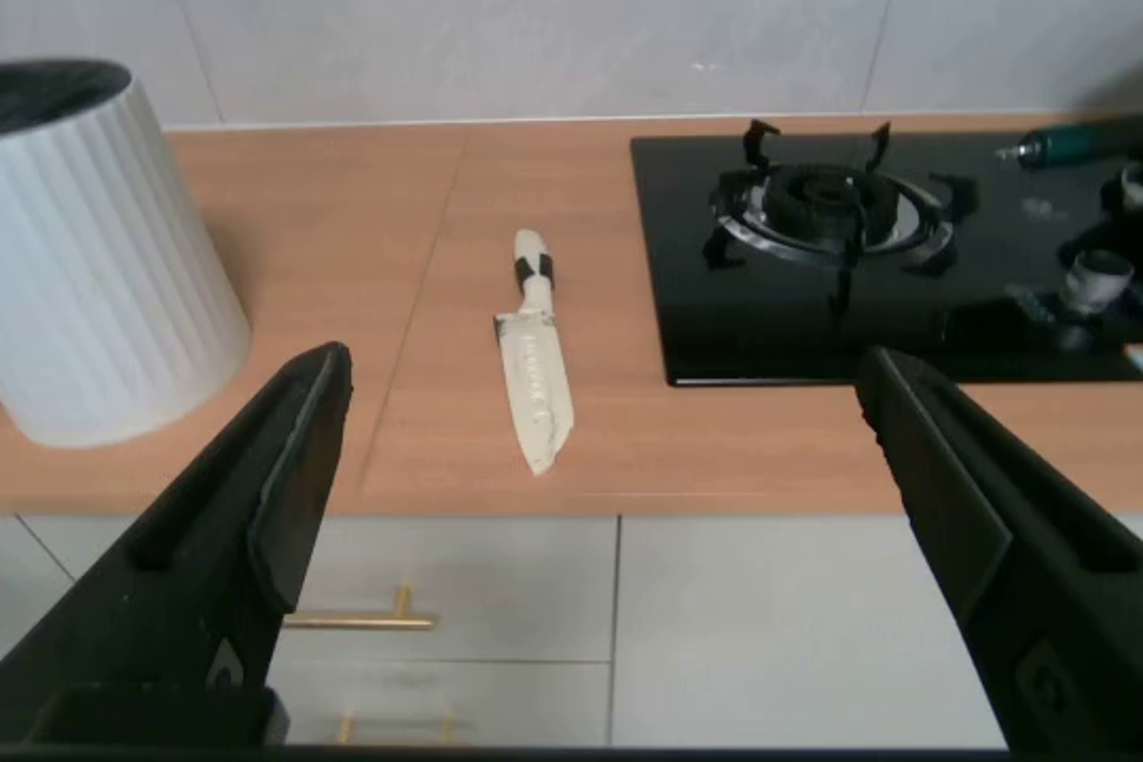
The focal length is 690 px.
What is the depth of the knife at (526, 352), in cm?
47.4
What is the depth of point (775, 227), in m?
0.601
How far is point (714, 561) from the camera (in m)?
0.459
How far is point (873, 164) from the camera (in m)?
0.673
